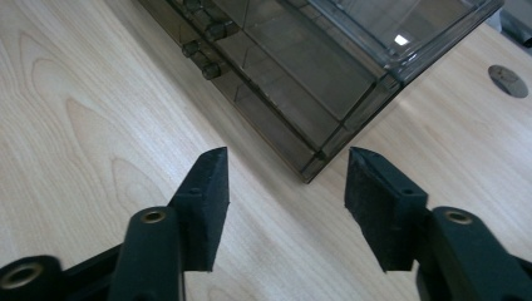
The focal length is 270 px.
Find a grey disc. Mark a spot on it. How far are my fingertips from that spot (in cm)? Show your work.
Where the fingertips would meet: at (287, 166), depth ≈ 11.2 cm
Grey disc: at (508, 79), depth ≈ 31.0 cm
Forward = object depth - fingertip depth = 31.0 - 11.2 = 19.8 cm
Right of the fingertips ≈ 27.0 cm
Down from the fingertips ≈ -8.7 cm
Straight-line distance = √(forward² + right² + down²) = √(19.8² + 27.0² + (-8.7)²) = 34.6 cm
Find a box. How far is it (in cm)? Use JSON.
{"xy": [314, 57], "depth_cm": 12.8}
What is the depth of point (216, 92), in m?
0.212
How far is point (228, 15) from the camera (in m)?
0.157
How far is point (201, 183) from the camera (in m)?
0.077
